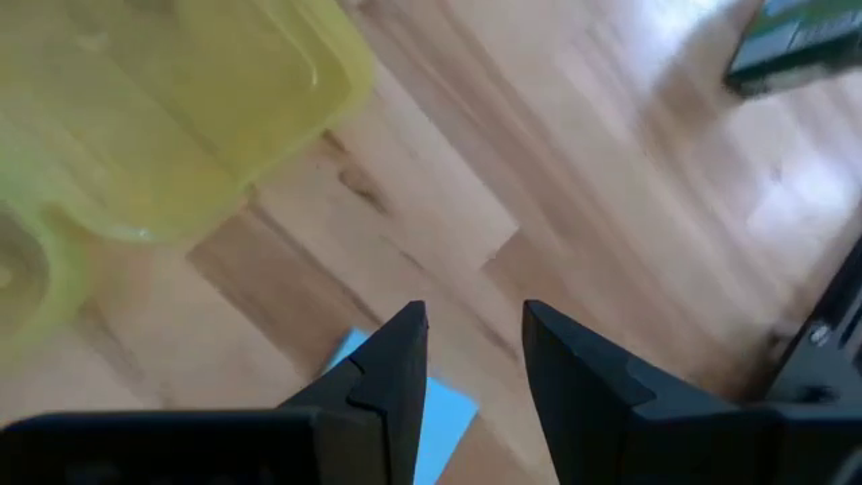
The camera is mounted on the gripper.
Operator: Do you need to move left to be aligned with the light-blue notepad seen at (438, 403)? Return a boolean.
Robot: True
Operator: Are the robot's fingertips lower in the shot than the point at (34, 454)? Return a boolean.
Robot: False
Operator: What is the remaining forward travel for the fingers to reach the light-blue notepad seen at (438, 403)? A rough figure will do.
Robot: 3 in
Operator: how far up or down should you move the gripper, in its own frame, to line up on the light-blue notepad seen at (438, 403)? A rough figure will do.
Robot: 4 in down
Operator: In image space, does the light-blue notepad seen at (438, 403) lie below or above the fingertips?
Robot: Below
